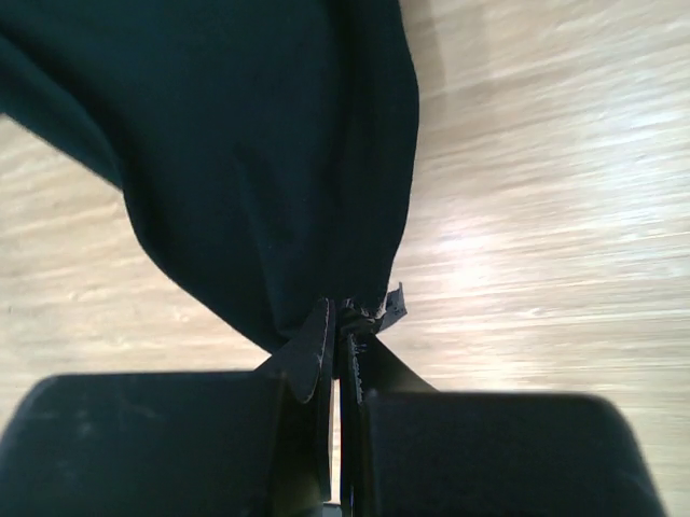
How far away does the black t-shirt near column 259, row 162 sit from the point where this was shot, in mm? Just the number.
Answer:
249
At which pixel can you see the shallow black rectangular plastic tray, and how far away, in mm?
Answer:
No shallow black rectangular plastic tray visible.
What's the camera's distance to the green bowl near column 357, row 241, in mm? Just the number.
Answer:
Not in the image.
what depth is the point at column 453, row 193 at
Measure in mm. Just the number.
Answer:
218
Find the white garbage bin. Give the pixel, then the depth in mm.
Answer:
Not in this picture.
